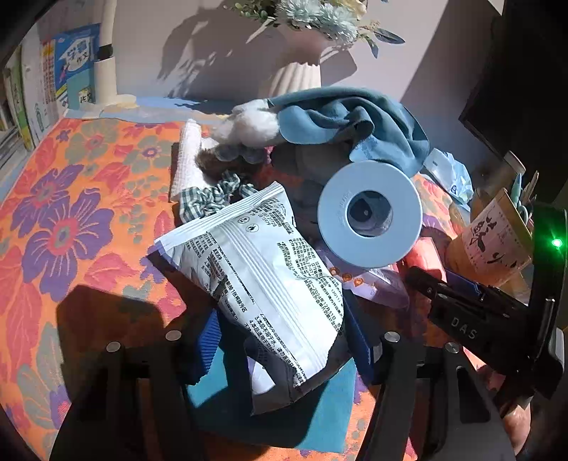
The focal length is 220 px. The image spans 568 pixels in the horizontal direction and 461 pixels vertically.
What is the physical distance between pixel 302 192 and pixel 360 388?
154 mm

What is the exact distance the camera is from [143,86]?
0.302 m

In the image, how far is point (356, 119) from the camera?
0.115 m

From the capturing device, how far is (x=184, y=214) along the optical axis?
146 millimetres

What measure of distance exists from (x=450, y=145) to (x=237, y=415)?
666mm

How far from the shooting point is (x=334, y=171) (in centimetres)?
14.9

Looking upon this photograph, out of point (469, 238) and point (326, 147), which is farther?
point (469, 238)

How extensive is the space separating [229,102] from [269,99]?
30.2 cm

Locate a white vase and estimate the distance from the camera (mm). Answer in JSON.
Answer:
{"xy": [298, 75], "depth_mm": 222}

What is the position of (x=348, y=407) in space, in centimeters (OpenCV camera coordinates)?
(4.0, 10.2, 9.6)

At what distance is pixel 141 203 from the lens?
16.0 centimetres

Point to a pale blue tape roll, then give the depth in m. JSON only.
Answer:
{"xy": [369, 218], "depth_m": 0.144}

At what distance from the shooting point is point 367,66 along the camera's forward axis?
29.9 centimetres

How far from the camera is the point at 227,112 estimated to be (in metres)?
0.315

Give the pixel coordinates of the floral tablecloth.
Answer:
[71, 199]

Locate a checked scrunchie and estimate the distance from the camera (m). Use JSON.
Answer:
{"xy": [209, 197], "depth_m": 0.161}

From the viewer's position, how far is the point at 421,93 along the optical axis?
323mm

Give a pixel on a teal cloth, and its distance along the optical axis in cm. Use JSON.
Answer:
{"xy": [312, 418], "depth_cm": 8.9}

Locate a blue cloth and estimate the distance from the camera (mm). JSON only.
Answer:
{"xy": [355, 124], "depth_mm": 118}

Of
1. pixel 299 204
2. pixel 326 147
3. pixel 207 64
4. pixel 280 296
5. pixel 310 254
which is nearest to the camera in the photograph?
pixel 280 296

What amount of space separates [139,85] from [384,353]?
540 millimetres

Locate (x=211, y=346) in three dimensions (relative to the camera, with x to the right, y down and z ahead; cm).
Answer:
(-3.1, 4.8, 8.3)

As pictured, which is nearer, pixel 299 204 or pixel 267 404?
pixel 267 404
